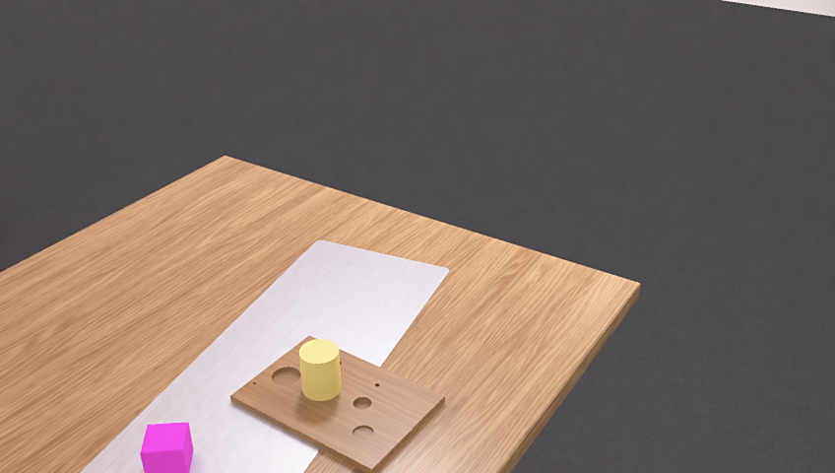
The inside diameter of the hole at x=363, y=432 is 24 millimeters.
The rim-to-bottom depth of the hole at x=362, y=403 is 7 millimeters.
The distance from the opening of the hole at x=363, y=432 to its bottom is 4 millimeters.
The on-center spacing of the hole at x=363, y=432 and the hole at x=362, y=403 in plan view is 49 millimeters.
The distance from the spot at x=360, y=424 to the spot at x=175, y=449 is 201 millimeters.
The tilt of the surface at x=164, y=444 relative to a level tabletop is 0 deg.
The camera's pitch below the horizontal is 31 deg.
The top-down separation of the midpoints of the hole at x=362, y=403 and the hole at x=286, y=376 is 105 millimeters.
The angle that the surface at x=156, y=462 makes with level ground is 90 deg.
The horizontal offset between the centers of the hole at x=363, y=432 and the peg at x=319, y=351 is 91 millimeters.
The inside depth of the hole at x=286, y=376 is 7 millimeters.
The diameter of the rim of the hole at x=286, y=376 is 35 millimeters.
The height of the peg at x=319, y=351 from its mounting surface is 55 millimeters.
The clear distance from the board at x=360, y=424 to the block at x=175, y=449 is 80 millimeters.
